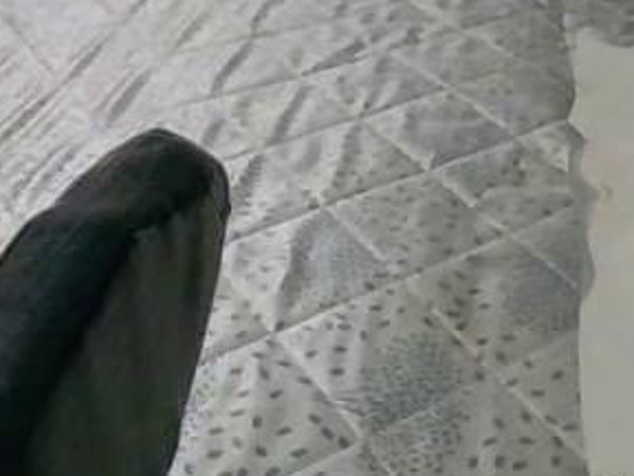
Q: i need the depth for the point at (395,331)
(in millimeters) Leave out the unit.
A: 596
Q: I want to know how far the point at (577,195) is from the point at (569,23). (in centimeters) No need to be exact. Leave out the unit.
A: 31
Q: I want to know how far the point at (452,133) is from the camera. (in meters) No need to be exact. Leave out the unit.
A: 0.78
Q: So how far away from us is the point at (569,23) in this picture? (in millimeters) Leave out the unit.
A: 931
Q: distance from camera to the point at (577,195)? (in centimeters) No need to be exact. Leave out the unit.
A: 70
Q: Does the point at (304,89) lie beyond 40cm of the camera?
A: yes
